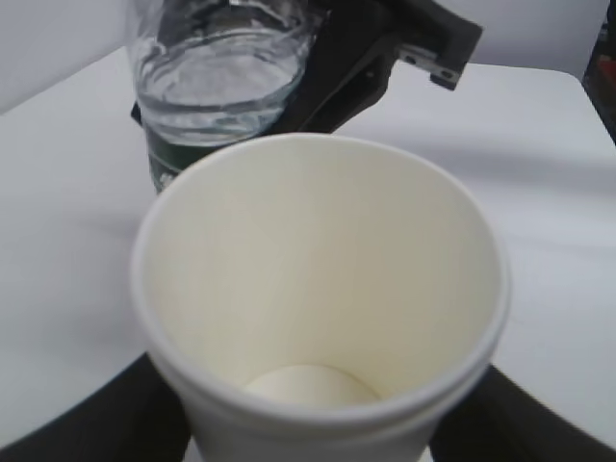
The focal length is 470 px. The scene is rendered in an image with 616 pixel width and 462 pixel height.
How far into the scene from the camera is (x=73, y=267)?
1.019ft

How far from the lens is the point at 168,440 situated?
0.308 ft

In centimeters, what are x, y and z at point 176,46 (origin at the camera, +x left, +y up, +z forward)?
(4.5, 5.8, 16.3)

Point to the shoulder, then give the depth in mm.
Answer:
(217, 87), 165 mm

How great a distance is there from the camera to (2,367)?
24.9 centimetres

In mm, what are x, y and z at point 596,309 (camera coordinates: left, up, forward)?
(-172, -57, 285)

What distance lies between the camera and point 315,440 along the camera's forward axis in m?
0.06

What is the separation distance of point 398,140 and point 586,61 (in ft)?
1.19

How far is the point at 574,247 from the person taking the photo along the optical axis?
330 millimetres

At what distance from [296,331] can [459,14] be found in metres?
0.61

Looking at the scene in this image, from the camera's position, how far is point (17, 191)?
38.1 cm

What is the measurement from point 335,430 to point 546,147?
44.7cm

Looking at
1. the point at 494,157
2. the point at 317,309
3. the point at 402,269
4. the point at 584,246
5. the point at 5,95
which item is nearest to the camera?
the point at 402,269

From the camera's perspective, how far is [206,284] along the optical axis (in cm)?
11.1

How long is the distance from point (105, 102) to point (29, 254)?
0.829 feet

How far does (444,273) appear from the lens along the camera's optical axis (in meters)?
0.10

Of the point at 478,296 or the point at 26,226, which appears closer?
the point at 478,296

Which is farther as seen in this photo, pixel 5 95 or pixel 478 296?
pixel 5 95
